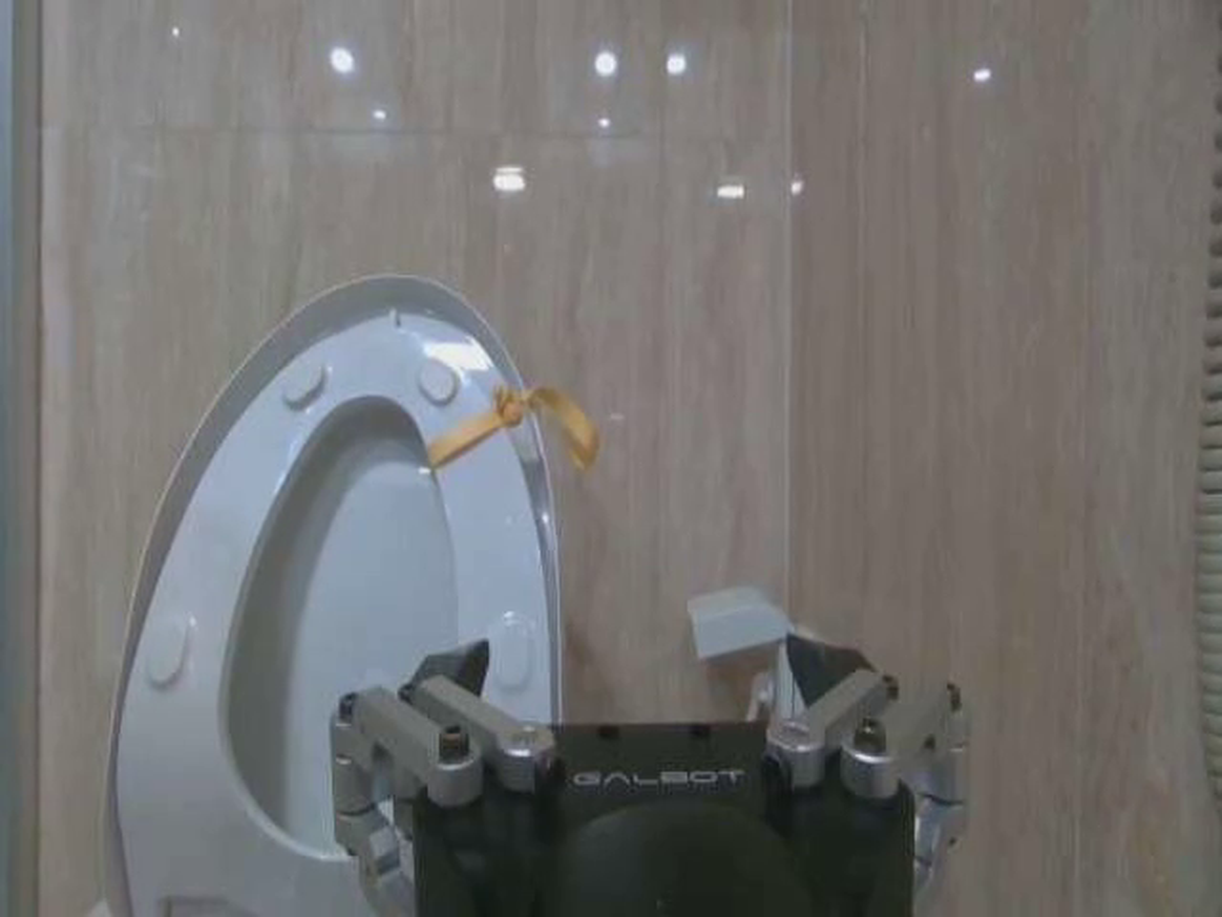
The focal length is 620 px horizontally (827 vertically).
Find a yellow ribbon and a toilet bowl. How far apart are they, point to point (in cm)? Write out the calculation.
Yellow ribbon: at (510, 402), depth: about 57.2 cm
Toilet bowl: at (316, 562), depth: about 60.0 cm
Difference across the image: about 22.7 cm
Depth difference = 60.0 - 57.2 = 2.8 cm
Total distance = sqrt(difference across the image^2 + depth difference^2) = sqrt(22.7^2 + 2.8^2) = 22.9 cm
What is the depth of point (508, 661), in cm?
50.9
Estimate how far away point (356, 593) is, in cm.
59.8
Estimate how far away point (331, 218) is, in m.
0.859
